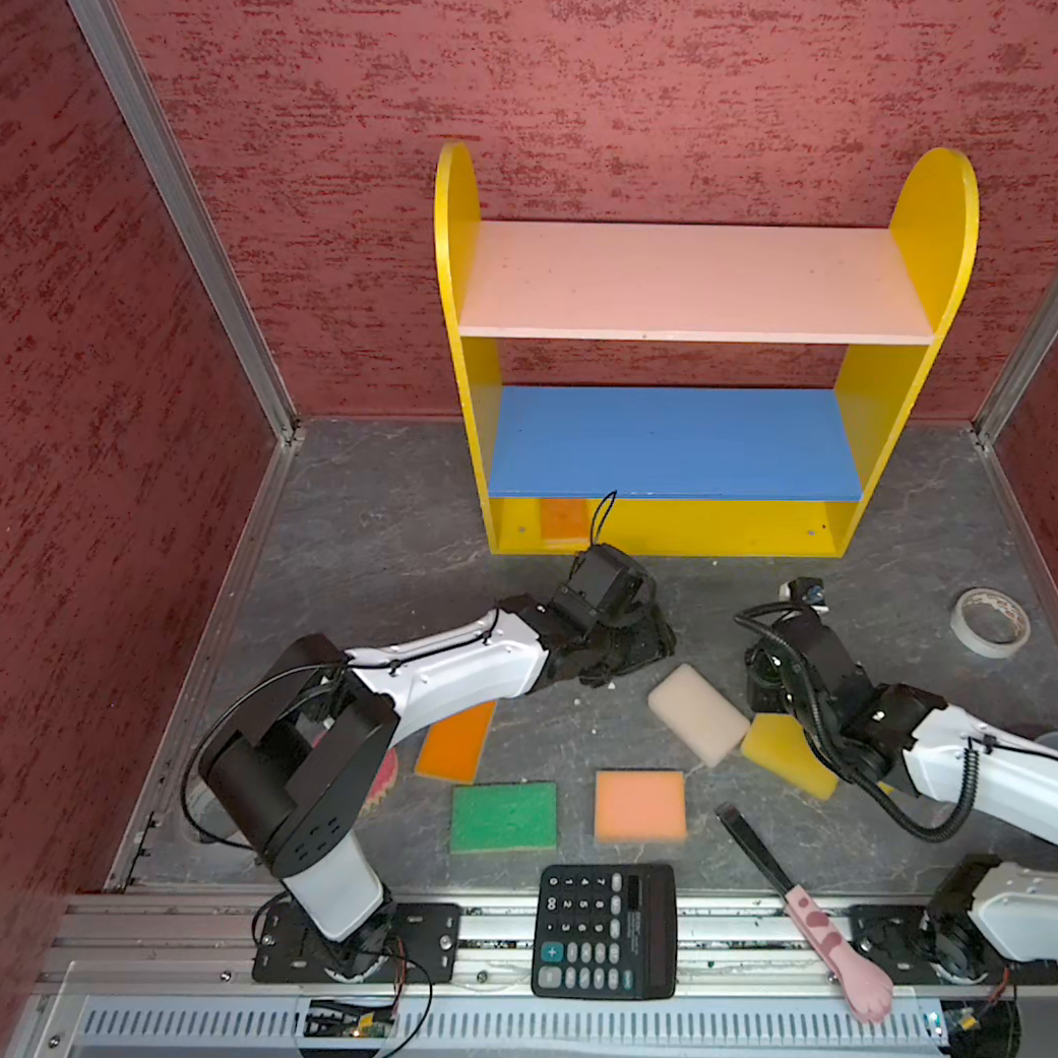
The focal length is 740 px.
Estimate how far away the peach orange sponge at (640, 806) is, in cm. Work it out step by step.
Actual span ~ 10.7 cm
Edge pixels: (592, 806), (687, 806)
Span in the image = 687 - 592 = 95 px
Depth = focal length * actual span / span in the image = 740 * 10.7 / 95 = 83.3 cm
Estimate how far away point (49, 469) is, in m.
0.742
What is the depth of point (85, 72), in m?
0.801
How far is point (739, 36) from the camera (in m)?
0.811
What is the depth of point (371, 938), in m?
0.655
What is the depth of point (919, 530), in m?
1.115
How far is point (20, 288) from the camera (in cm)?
70.7
